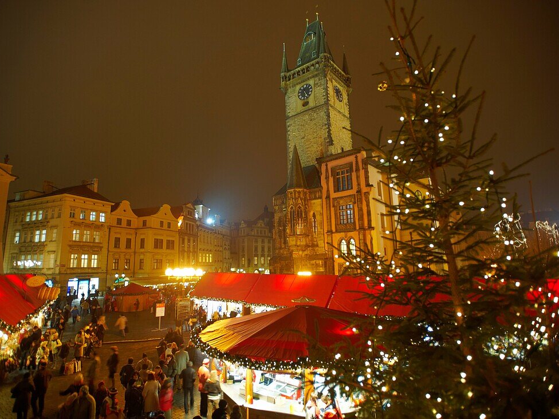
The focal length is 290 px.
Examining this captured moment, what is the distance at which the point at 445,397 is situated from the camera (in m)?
3.11

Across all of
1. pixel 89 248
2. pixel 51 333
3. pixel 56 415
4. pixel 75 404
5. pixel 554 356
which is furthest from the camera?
pixel 89 248

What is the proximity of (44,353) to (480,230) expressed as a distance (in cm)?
1621

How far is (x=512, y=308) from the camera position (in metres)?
3.33

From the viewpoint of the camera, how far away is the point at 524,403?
2676mm

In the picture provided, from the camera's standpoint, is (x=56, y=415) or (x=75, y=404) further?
(x=56, y=415)

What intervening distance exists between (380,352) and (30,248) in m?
44.2

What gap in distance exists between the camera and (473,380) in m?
2.93

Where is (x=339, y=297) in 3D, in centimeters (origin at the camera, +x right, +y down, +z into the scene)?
(293, 435, 1458)

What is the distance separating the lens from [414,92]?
4267mm

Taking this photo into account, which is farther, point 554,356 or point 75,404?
point 75,404

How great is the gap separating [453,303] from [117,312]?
95.1 feet

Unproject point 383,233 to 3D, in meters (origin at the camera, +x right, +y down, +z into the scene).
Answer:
(10.60, 2.43, 30.52)

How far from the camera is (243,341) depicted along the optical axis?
7.44 meters

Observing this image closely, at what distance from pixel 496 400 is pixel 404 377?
2.86ft

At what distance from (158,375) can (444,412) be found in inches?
351

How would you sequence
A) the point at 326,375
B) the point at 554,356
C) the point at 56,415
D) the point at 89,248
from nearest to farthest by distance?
the point at 554,356 < the point at 326,375 < the point at 56,415 < the point at 89,248

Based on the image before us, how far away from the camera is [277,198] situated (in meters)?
36.9

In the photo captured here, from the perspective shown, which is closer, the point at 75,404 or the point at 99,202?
the point at 75,404

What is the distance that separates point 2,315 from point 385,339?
11313 mm

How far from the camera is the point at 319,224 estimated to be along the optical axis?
32540 mm

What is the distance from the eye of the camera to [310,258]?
103 ft

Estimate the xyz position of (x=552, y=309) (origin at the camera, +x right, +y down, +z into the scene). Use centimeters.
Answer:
(312, 115, 348)
